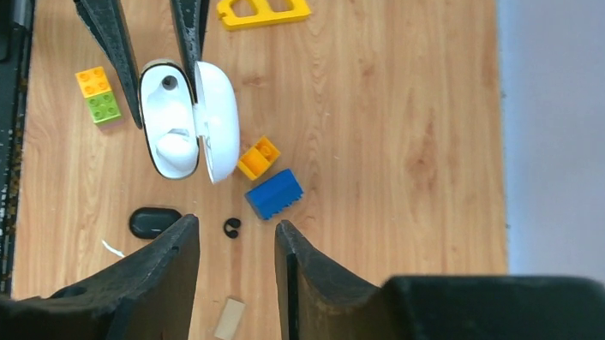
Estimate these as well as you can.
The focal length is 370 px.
the charging case located at 166,115 L/R ... Left
